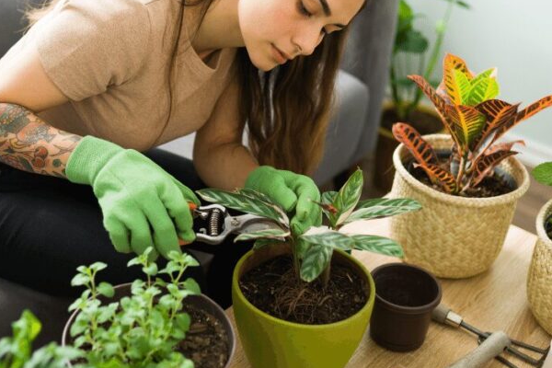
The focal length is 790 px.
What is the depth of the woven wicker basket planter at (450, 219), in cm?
114.5
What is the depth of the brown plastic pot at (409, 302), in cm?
104.0
